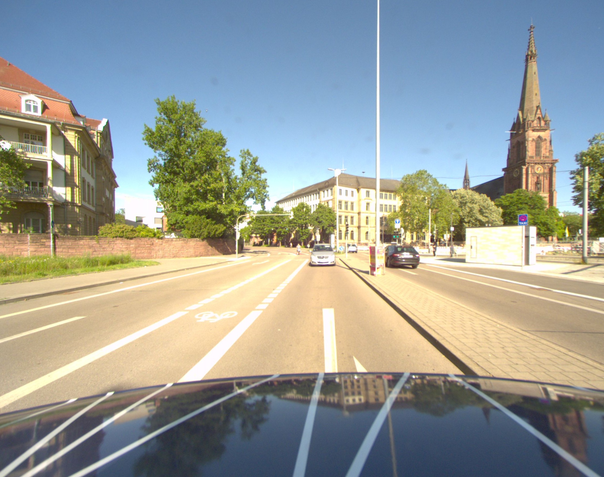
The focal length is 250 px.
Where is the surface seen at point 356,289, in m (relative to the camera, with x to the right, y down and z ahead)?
(2.03, 1.84, 8.94)

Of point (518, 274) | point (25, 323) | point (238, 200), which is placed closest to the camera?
point (25, 323)

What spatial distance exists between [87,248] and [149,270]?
10.5 meters

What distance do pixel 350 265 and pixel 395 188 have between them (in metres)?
58.9

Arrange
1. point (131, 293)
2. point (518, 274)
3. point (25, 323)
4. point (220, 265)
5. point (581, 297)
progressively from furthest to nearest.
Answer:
point (220, 265) > point (518, 274) > point (131, 293) > point (581, 297) > point (25, 323)

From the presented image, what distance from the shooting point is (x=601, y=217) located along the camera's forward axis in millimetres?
37275

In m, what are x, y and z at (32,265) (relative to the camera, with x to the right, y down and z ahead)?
(-13.19, 1.35, 13.61)

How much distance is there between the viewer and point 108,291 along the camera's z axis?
10526 millimetres

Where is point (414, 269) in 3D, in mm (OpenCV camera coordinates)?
(7283, 1985, 15565)

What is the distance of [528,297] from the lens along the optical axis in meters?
7.44

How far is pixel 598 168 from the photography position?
39161 millimetres

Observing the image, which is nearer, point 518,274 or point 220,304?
point 220,304

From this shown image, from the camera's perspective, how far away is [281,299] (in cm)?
774

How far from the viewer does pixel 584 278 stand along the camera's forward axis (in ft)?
36.5

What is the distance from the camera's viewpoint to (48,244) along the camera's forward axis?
71.3 feet

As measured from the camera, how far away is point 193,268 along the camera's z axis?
61.5 ft

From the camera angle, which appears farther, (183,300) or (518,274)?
(518,274)

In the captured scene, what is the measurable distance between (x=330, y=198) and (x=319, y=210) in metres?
10.7

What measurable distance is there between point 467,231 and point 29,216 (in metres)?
44.8

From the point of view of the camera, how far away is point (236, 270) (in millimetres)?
17549

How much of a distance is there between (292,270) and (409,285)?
29.4ft

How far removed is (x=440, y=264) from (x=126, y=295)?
62.9 feet
